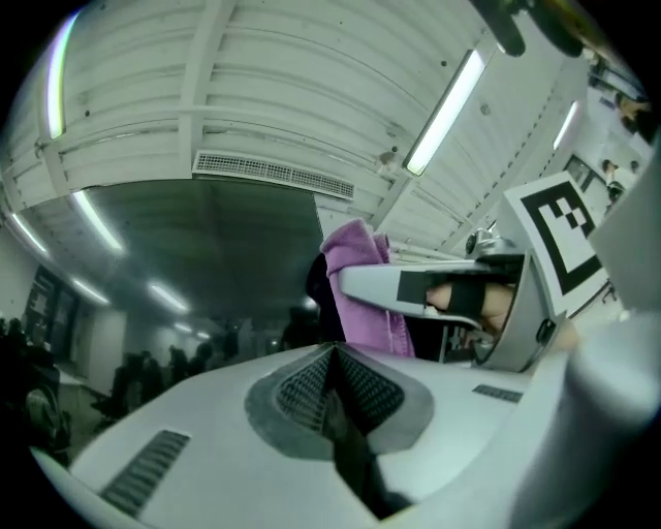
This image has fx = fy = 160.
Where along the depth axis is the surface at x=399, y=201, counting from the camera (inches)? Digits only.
58.0
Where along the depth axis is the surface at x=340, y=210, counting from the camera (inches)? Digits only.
54.1
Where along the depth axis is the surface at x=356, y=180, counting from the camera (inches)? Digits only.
56.1
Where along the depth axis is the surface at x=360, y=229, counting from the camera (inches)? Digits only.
4.7
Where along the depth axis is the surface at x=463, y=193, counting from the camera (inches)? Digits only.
70.1
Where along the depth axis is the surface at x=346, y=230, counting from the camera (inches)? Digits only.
4.7
